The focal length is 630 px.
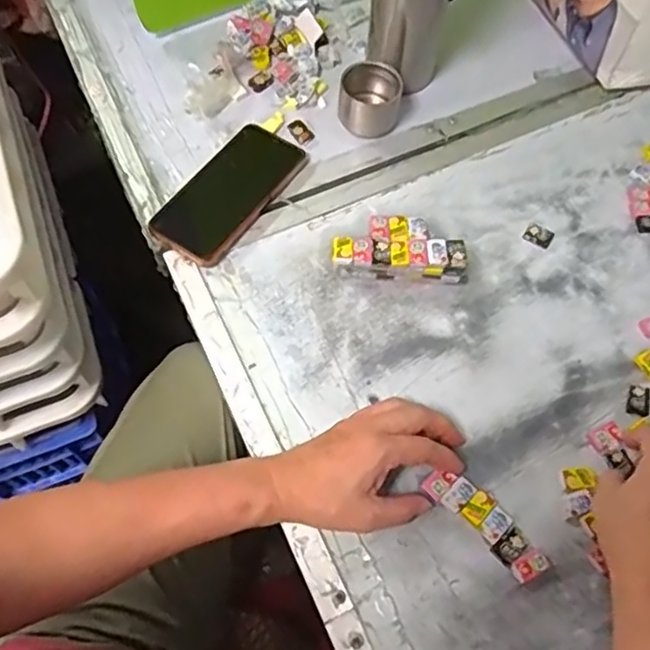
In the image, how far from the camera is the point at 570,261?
60.3 centimetres

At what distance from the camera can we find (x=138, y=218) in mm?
621

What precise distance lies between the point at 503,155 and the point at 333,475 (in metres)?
0.396

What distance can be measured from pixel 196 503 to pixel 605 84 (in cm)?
60.4

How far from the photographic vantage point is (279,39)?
0.717 metres

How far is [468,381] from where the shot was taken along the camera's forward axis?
55.1 cm

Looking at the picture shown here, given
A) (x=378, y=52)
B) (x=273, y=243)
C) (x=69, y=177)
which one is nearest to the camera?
(x=273, y=243)

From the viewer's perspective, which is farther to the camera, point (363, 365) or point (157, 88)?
point (157, 88)

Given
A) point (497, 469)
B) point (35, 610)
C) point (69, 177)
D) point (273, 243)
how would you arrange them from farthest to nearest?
1. point (69, 177)
2. point (273, 243)
3. point (497, 469)
4. point (35, 610)

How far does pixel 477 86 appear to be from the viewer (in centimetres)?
70.2

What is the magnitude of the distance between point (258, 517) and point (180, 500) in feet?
0.186

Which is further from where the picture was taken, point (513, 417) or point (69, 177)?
point (69, 177)

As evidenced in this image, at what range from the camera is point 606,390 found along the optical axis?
0.545m

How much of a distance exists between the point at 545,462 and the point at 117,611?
364mm

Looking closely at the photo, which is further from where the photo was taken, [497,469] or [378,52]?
[378,52]

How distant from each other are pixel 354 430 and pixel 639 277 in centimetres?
32.1

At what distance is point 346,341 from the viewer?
56.6 centimetres

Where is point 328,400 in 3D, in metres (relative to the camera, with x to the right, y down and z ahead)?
(0.003, 0.065, 0.544)

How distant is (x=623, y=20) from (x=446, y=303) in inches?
13.53

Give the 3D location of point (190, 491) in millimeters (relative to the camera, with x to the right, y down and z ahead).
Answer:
(-93, 114, 434)

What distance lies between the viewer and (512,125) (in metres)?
0.678

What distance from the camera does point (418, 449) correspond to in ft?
1.567

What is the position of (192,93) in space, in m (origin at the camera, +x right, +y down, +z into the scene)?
(-0.139, -0.243, 0.663)
